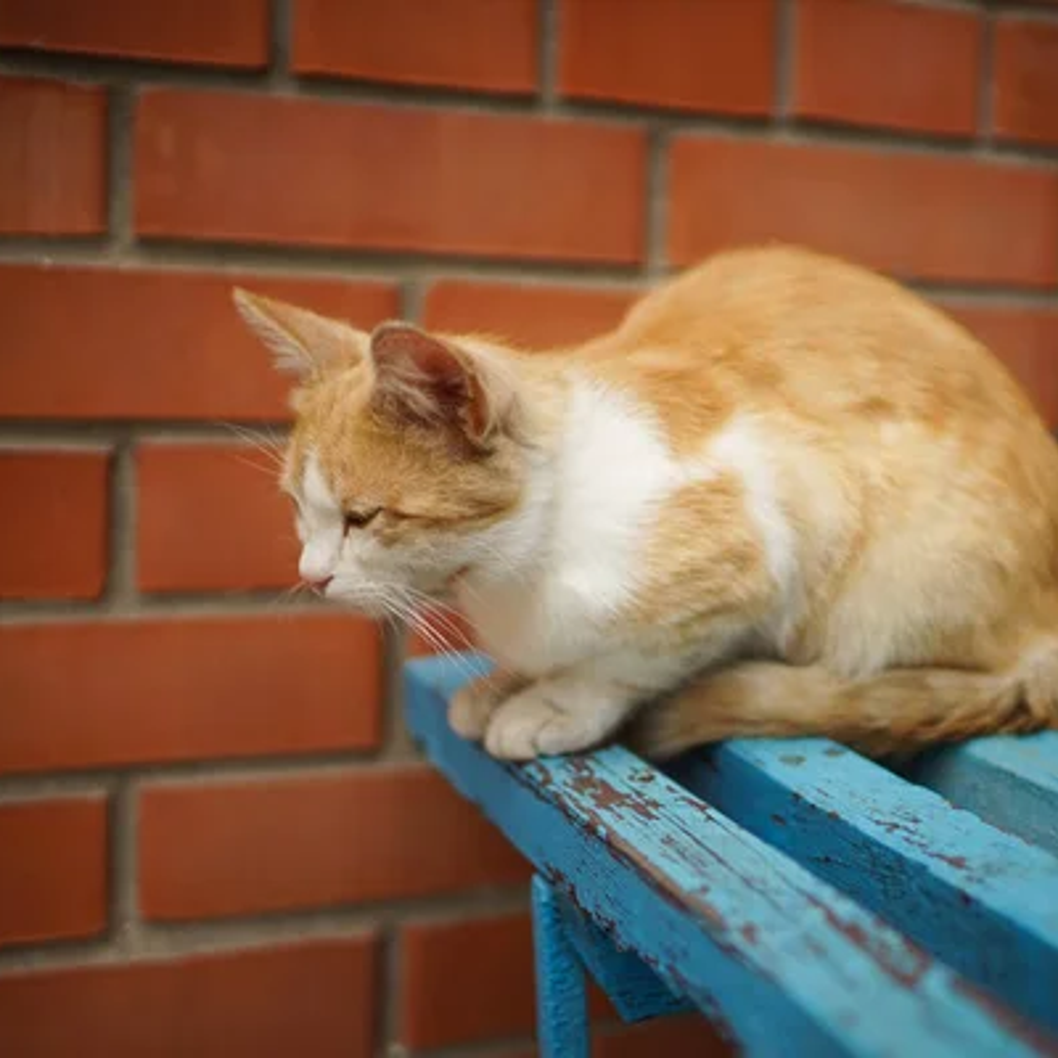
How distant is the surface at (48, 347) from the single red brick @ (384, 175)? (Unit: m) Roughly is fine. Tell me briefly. 0.18m
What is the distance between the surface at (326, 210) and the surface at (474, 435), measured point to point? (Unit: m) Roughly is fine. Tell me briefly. ~0.21m
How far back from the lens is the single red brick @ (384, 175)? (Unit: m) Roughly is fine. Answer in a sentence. It's about 1.00m away.
